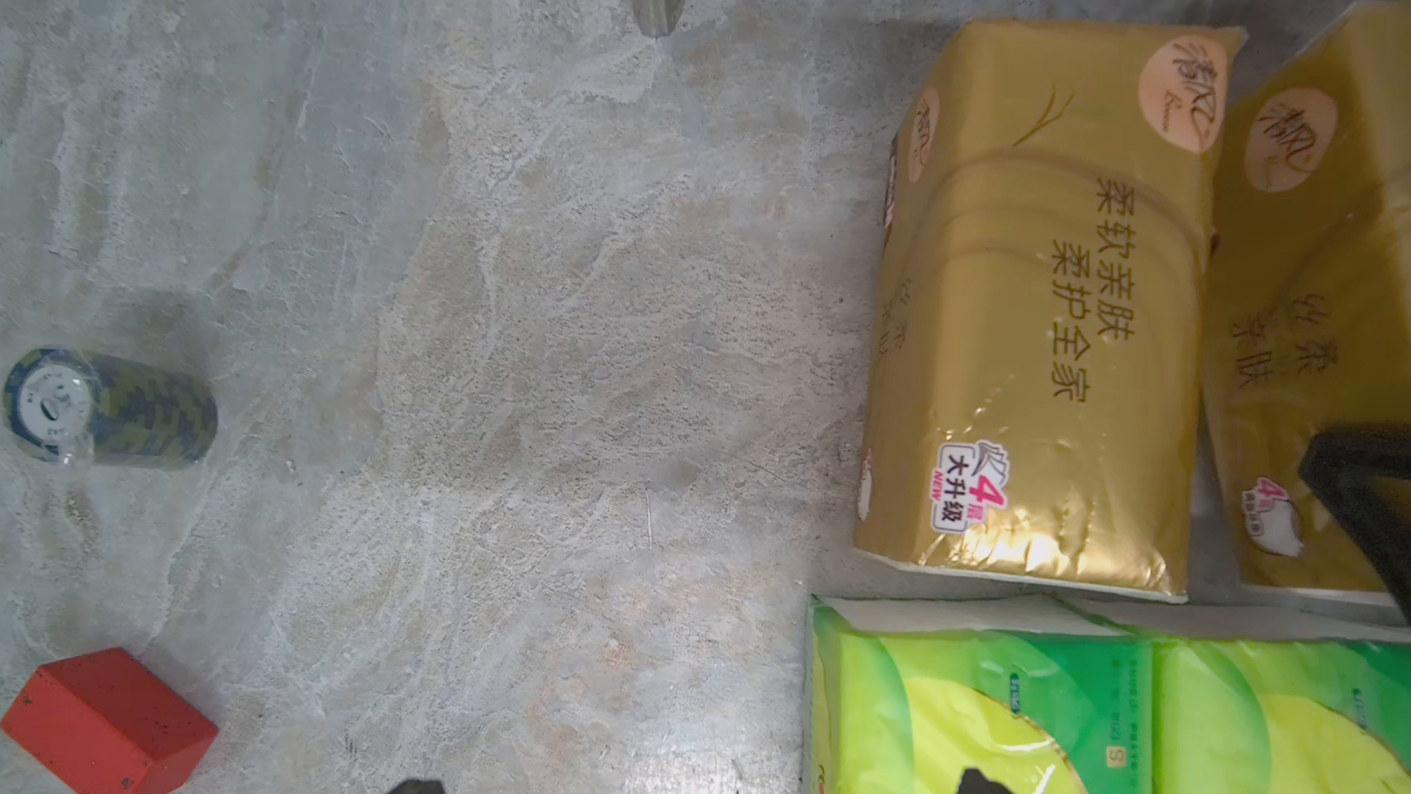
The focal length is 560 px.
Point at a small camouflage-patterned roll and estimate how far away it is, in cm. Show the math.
Location: (89, 408)
Edges: (104, 463), (115, 357)
Size in pixels = sqrt((115 - 104)**2 + (463 - 357)**2) = 107 px
True size ~ 3.7 cm
Depth = focal length * true size / size in pixels = 560 * 3.7 / 107 = 19.4 cm
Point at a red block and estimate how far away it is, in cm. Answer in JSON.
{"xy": [100, 721], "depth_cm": 20.8}
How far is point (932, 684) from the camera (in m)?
0.163
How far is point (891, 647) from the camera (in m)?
0.166
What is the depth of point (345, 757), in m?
0.232
